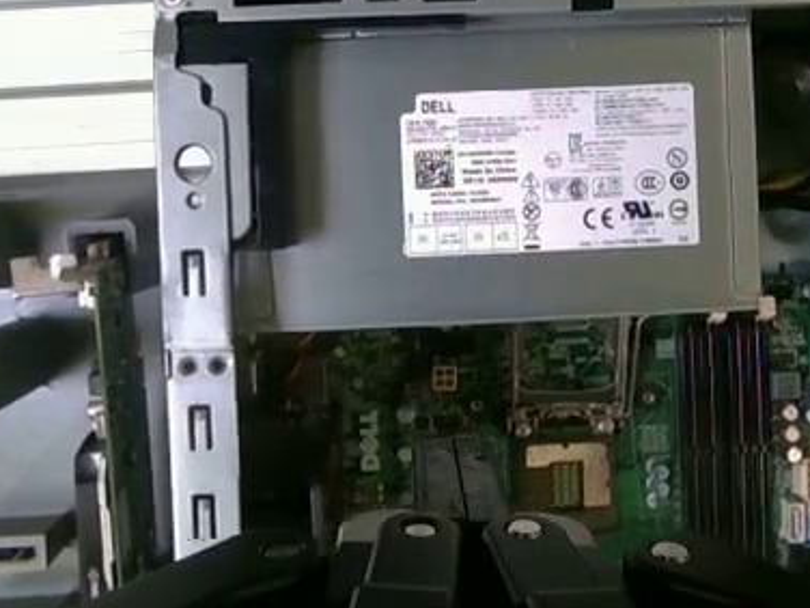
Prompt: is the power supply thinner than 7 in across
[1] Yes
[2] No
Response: 1

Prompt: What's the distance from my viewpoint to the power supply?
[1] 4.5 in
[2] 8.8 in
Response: 2

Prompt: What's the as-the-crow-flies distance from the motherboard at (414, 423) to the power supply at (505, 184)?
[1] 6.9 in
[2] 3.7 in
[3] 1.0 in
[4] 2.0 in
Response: 1

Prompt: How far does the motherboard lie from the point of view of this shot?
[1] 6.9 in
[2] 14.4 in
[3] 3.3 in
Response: 2

